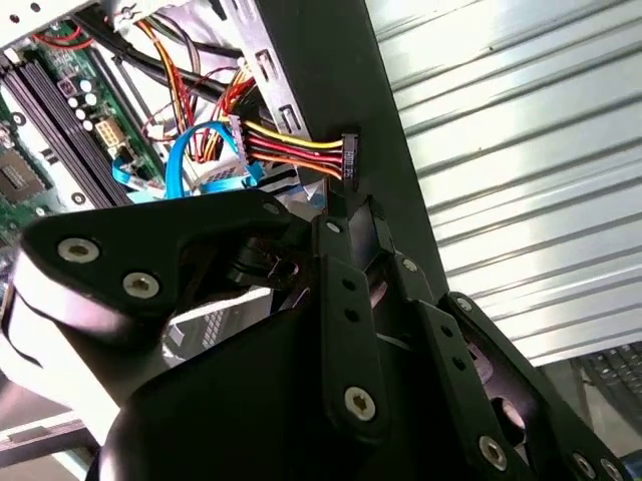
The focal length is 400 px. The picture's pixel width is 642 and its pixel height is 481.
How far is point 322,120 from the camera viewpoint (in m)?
0.158

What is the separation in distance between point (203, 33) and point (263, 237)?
0.811ft

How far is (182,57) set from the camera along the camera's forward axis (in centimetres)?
29.5

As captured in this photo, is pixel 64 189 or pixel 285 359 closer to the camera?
pixel 285 359

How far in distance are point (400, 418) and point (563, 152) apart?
0.351 m

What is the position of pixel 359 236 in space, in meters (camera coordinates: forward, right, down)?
(0.144, 0.014, -0.001)

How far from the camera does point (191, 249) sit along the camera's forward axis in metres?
0.090

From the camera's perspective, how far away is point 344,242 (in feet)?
0.380

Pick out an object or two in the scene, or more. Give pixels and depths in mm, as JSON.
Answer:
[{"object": "black power connector", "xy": [348, 161], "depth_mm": 151}]

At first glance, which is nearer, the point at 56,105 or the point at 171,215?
the point at 171,215

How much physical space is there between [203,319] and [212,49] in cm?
19.9

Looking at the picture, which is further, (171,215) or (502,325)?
(502,325)

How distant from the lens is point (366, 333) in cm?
8.1

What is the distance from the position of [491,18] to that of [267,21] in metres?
0.225

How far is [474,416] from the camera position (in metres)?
0.073

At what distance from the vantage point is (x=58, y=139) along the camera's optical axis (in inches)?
12.31

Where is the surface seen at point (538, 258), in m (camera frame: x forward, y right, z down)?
(0.400, 0.222, 0.020)

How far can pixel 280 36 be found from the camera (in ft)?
0.468
